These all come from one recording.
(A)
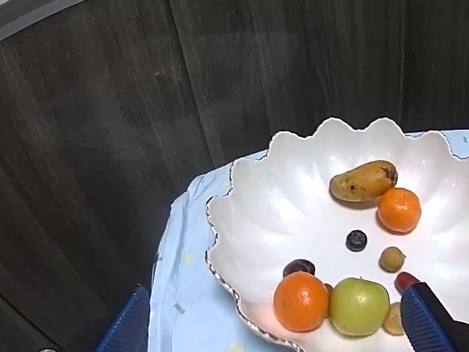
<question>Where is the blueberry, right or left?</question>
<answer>right</answer>
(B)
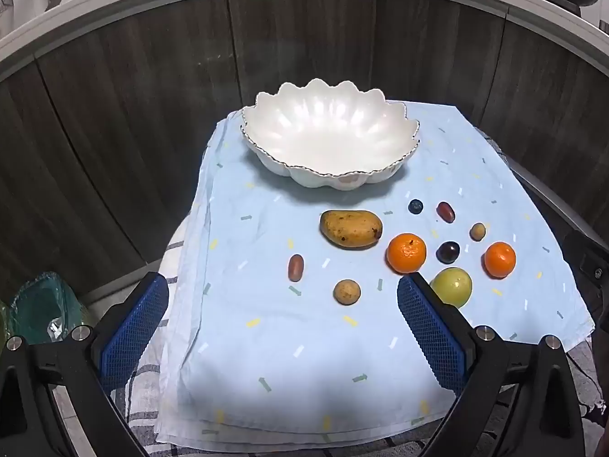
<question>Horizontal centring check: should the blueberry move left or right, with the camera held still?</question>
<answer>left</answer>
